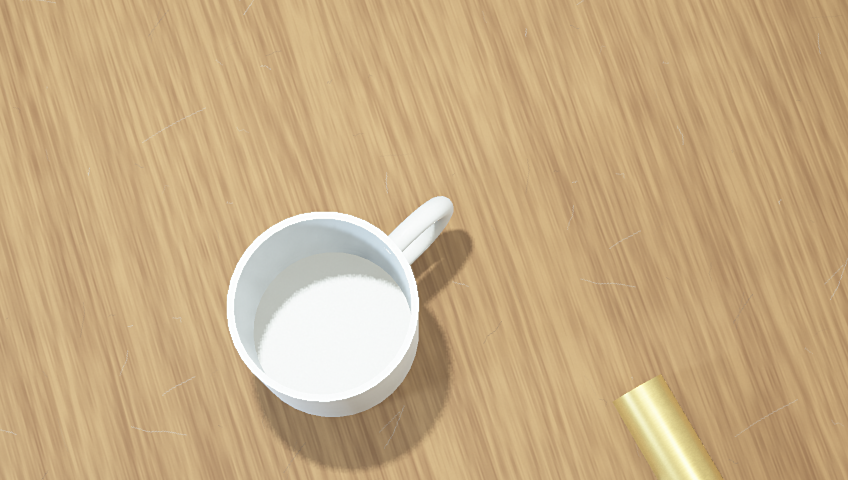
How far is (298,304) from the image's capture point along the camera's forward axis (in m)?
0.768

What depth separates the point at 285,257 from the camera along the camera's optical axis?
29.50 inches

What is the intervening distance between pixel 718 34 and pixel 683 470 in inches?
8.77

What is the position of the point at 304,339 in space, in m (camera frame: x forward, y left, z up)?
(0.765, 0.058, -0.048)

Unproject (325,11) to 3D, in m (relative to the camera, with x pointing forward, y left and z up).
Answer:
(0.800, 0.050, 0.116)

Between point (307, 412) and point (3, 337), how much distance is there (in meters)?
0.154

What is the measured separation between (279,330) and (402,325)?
0.196 feet

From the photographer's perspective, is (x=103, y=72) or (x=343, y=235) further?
(x=103, y=72)

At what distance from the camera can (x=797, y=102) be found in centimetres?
79.1

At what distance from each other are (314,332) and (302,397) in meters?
0.091

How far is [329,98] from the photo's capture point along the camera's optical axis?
79.1cm

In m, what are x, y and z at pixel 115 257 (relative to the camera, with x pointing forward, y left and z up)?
(0.776, 0.151, -0.009)

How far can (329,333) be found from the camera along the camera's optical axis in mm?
765

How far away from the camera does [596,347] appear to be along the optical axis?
0.768 metres

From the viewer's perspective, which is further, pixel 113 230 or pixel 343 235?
pixel 113 230

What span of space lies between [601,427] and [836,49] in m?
0.226

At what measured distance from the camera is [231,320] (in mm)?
683

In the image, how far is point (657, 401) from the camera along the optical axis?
2.418ft

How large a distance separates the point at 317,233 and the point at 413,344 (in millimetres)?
68

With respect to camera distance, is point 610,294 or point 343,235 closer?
point 343,235

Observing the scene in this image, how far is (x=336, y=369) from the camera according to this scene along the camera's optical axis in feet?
2.499
